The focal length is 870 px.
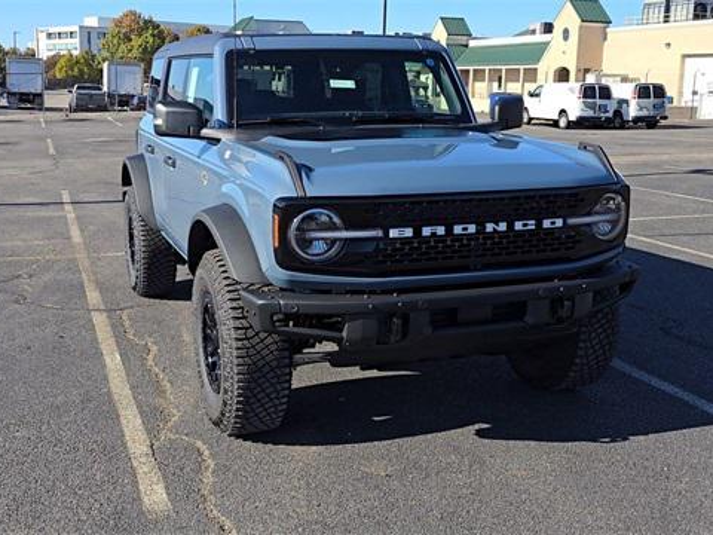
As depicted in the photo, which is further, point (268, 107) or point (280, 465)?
point (268, 107)

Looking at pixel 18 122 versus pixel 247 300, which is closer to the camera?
pixel 247 300

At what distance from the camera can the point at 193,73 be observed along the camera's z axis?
230 inches

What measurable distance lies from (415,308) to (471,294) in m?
0.27

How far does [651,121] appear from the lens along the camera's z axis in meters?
38.5

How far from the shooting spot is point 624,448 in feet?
14.0

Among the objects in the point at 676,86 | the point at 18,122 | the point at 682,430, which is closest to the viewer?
the point at 682,430

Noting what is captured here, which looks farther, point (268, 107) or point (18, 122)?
point (18, 122)

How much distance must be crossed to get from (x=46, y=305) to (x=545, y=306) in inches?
171

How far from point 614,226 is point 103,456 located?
8.79 ft

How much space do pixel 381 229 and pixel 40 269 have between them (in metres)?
5.27

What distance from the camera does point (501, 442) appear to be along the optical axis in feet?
14.3

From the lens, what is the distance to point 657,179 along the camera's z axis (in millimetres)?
16290

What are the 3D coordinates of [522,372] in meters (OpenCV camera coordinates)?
(0.97, 0.61, 5.12)

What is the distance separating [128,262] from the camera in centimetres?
752

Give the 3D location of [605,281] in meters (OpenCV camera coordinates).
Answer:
(1.16, 0.07, 4.10)

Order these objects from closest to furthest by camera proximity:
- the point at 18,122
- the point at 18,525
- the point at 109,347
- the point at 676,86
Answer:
the point at 18,525, the point at 109,347, the point at 18,122, the point at 676,86

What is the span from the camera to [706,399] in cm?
494

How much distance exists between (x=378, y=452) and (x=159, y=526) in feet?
3.79

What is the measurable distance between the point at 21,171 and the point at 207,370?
1373 centimetres

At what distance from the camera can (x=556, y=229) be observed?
13.3 ft

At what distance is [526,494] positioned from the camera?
3787 mm

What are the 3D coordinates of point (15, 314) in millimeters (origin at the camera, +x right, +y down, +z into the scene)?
(-2560, 351, 6504)
